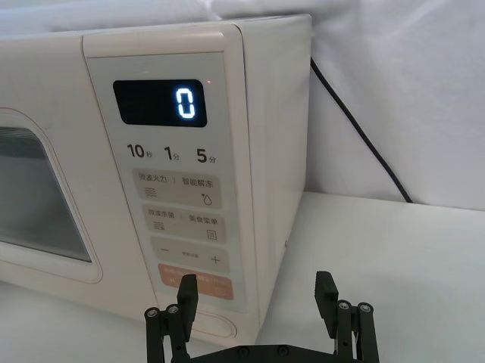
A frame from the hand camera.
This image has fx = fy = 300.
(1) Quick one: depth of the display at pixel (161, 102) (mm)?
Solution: 154 millimetres
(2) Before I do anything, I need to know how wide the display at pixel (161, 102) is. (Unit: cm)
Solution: 2.4 centimetres
